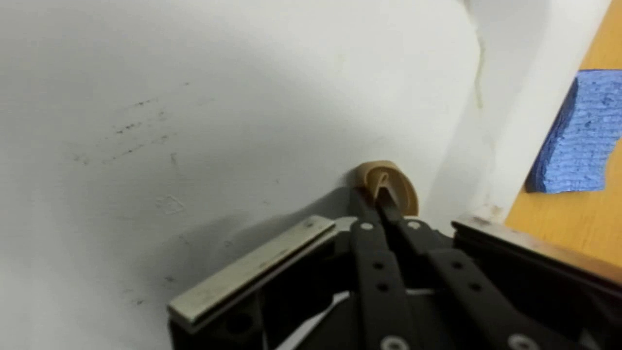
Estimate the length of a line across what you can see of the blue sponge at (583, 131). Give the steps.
Actual size ≈ 10.8 cm
Opposite edges: (563, 191), (604, 70)
Size in the image = √((604 - 563)² + (191 - 70)²) = 128 px
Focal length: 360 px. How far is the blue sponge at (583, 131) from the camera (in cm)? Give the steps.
Depth = focal length × actual size / size in the image = 360 × 10.8 / 128 = 30.4 cm
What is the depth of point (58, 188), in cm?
16.7
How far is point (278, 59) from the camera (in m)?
0.155
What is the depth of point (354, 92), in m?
0.161
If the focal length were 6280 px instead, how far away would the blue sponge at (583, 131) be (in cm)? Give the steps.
Depth = focal length × actual size / size in the image = 6280 × 10.8 / 128 = 529.9 cm
